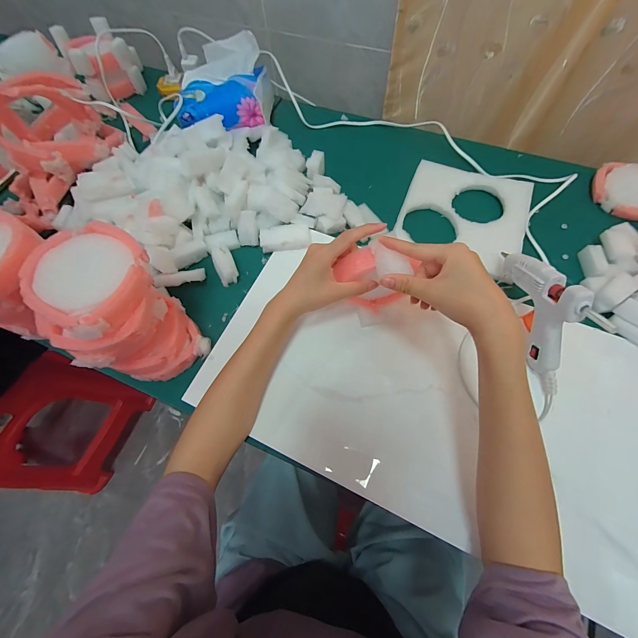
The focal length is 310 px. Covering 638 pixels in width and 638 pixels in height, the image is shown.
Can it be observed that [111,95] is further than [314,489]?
Yes

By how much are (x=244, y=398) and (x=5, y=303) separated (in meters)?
0.26

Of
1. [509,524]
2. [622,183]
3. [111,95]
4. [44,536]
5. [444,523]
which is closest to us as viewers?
[509,524]

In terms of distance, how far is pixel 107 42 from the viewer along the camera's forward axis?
0.56 metres

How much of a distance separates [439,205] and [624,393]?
1.084 feet

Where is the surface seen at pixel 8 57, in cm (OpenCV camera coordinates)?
(-54.8, -46.1, 54.3)

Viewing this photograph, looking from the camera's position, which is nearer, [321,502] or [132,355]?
[132,355]

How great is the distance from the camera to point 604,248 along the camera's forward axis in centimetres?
42.3

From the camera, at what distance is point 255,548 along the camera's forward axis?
46.7 centimetres

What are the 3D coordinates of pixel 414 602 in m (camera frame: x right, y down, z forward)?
(0.134, 0.394, 0.429)

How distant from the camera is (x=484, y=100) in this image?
59.1cm

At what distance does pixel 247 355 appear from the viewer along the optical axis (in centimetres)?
33.7

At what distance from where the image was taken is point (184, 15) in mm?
697

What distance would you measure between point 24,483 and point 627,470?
1.26m

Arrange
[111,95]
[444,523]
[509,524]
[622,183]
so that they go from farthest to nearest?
[111,95] > [622,183] > [444,523] > [509,524]

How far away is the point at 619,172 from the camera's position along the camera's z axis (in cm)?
46.6

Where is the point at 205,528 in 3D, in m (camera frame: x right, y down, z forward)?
(-0.103, 0.191, 0.280)

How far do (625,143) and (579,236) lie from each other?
11.40 inches

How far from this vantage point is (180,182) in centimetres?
45.3

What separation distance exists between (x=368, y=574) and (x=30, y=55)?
102.4cm

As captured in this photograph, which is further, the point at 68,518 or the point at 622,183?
the point at 68,518

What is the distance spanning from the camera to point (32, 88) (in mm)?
458

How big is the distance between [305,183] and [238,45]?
0.939ft
